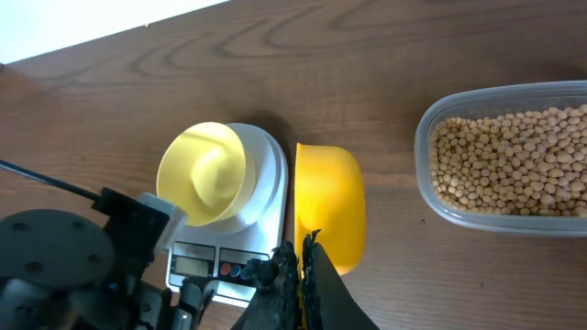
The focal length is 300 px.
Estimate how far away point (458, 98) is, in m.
0.259
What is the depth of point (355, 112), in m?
0.373
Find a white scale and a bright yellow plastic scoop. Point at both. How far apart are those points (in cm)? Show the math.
White scale: pixel (213, 250), depth ≈ 36.3 cm
Bright yellow plastic scoop: pixel (328, 192), depth ≈ 11.5 cm
Gap in the image plane ≈ 14.5 cm
Depth gap = 36.3 − 11.5 = 24.8 cm
Straight-line distance = √(gap in the image plane² + depth gap²) = √(14.5² + 24.8²) = 28.7 cm
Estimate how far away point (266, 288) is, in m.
0.068
